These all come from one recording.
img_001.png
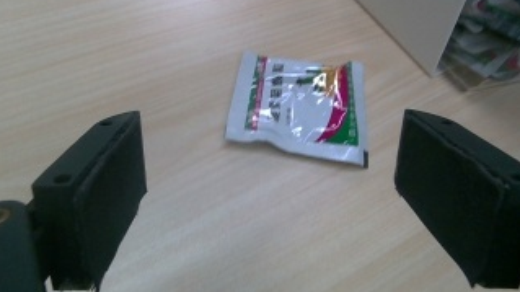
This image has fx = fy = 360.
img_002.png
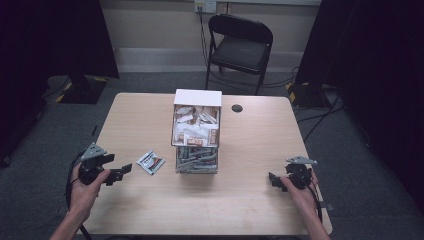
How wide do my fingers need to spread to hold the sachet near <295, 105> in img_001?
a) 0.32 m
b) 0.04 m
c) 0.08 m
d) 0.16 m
c
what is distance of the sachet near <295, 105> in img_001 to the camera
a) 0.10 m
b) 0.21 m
b
